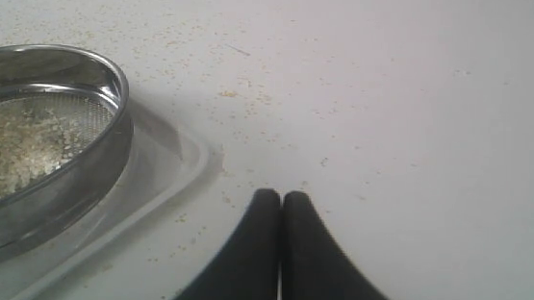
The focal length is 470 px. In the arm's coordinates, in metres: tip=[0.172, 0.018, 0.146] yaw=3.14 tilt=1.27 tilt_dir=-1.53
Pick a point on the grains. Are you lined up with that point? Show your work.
Grains: at (13, 142)
Going straight down, the gripper lands: below the image
Error right in the image ≈ -0.201 m
Error up in the image ≈ 0.175 m
Image right, in the arm's axes = (cos(yaw), sin(yaw)) = (cos(3.14), sin(3.14)) = (-1.000, 0.002)
Image up, in the arm's axes = (-sin(yaw), cos(yaw)) = (-0.002, -1.000)
Move = error right × image right + error up × image up = -0.201 × (-1.000, 0.002) + 0.175 × (-0.002, -1.000) = (0.201, -0.175) m
Target = tip + move = (0.172, 0.018) + (0.201, -0.175) = (0.373, -0.157) m
Distance to move = √(0.201² + (-0.175)²) = 0.267 m
Lined up (within 0.02 m)? 0.267 ≥ 0.02, so no
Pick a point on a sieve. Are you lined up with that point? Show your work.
Sieve: at (95, 153)
Going straight down, the gripper lands: below the image
Error right in the image ≈ -0.124 m
Error up in the image ≈ 0.137 m
Image right, in the arm's axes = (cos(yaw), sin(yaw)) = (cos(3.14), sin(3.14)) = (-1.000, 0.002)
Image up, in the arm's axes = (-sin(yaw), cos(yaw)) = (-0.002, -1.000)
Move = error right × image right + error up × image up = -0.124 × (-1.000, 0.002) + 0.137 × (-0.002, -1.000) = (0.124, -0.137) m
Target = tip + move = (0.172, 0.018) + (0.124, -0.137) = (0.296, -0.119) m
Distance to move = √(0.124² + (-0.137)²) = 0.185 m
Lined up (within 0.02 m)? 0.185 ≥ 0.02, so no
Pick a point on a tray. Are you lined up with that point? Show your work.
Tray: at (168, 162)
Going straight down, the gripper lands: below the image
Error right in the image ≈ -0.097 m
Error up in the image ≈ 0.170 m
Image right, in the arm's axes = (cos(yaw), sin(yaw)) = (cos(3.14), sin(3.14)) = (-1.000, 0.002)
Image up, in the arm's axes = (-sin(yaw), cos(yaw)) = (-0.002, -1.000)
Move = error right × image right + error up × image up = -0.097 × (-1.000, 0.002) + 0.170 × (-0.002, -1.000) = (0.097, -0.170) m
Target = tip + move = (0.172, 0.018) + (0.097, -0.170) = (0.269, -0.152) m
Distance to move = √(0.097² + (-0.170)²) = 0.196 m
Lined up (within 0.02 m)? 0.196 ≥ 0.02, so no
